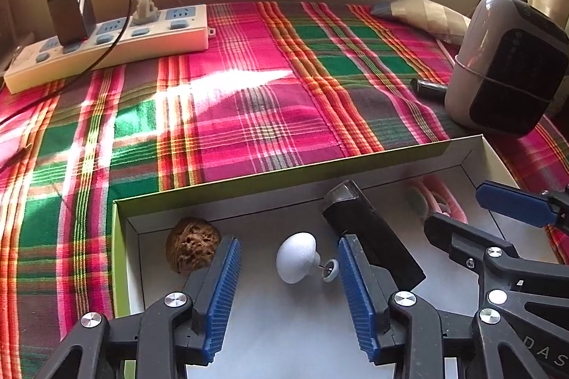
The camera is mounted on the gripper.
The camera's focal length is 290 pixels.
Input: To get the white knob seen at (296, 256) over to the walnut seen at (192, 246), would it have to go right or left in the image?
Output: left
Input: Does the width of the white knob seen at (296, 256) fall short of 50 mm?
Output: Yes.
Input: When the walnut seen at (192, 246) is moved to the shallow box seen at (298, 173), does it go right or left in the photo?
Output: right
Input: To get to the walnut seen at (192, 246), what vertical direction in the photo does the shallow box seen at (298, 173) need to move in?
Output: down
